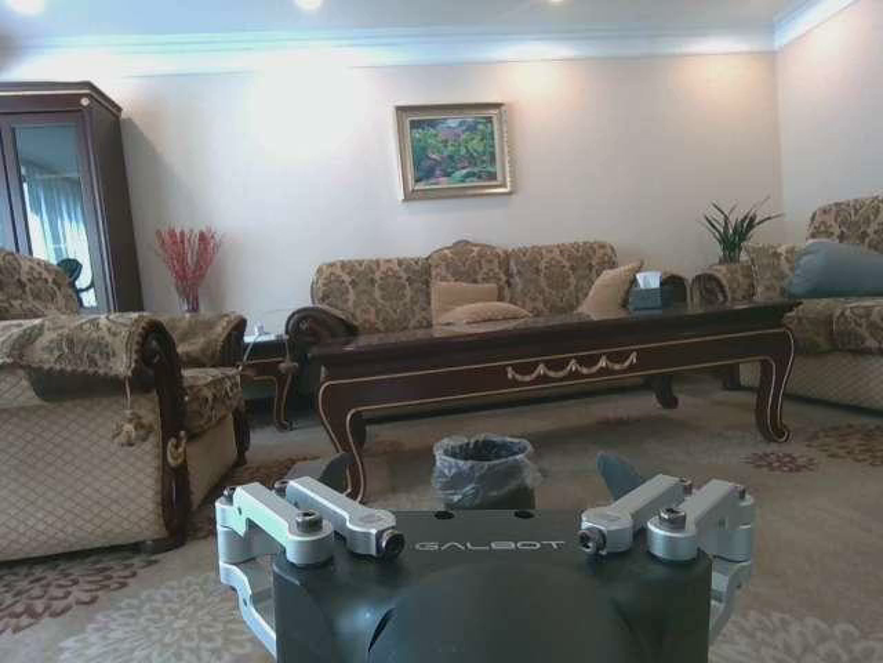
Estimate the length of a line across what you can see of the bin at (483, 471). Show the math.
Physical size ≈ 23.4 cm
Edges: (433, 471), (538, 471)
Apparent size = 538 - 433 = 105 px
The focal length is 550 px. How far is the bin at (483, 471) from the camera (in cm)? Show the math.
Depth = focal length · physical size / apparent size = 550 · 23.4 / 105 = 122.6 cm
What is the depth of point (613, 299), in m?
3.296
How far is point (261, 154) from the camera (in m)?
3.686
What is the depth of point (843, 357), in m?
2.190
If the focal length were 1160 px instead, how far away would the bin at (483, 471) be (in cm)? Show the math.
Depth = focal length · physical size / apparent size = 1160 · 23.4 / 105 = 258.5 cm
